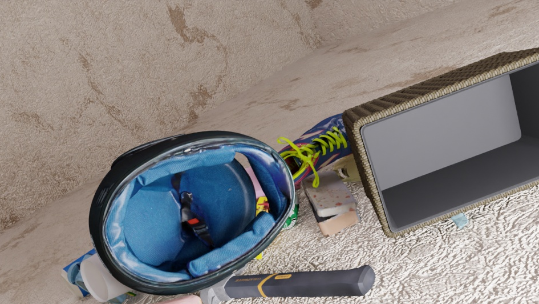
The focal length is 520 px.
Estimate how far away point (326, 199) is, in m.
0.960
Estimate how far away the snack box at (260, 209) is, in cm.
99.7
